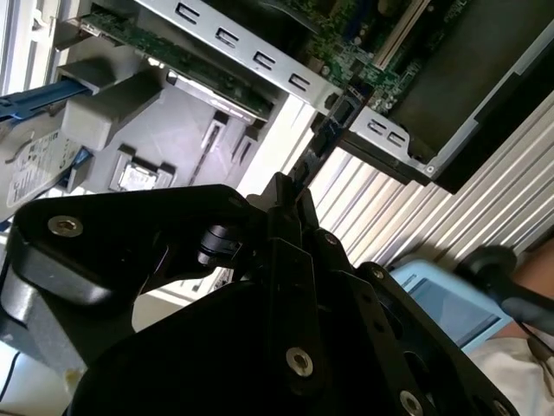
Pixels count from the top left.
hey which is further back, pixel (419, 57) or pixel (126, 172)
Pixel (126, 172)
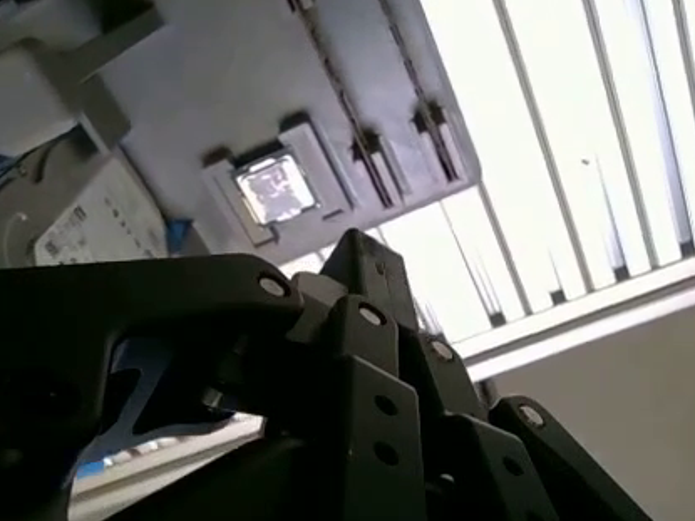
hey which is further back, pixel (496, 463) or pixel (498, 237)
Pixel (498, 237)
